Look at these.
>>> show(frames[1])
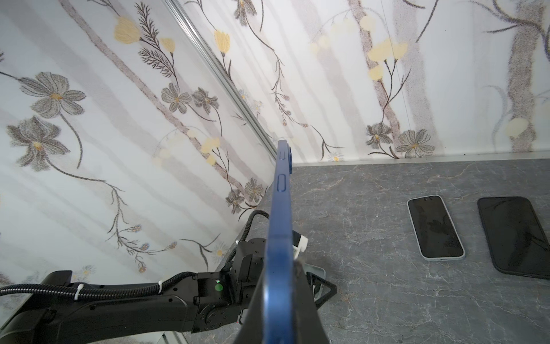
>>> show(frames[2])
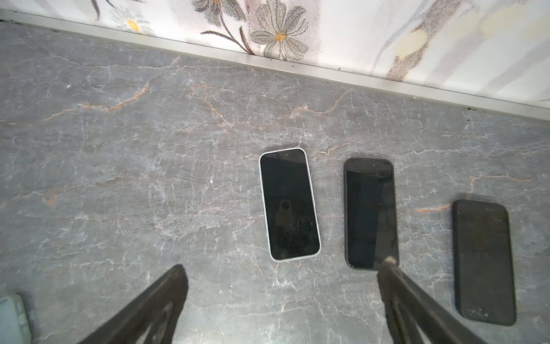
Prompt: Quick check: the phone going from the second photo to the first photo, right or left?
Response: Right.

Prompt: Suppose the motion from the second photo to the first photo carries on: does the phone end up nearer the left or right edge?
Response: Right.

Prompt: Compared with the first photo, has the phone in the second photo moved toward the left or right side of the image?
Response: Left.

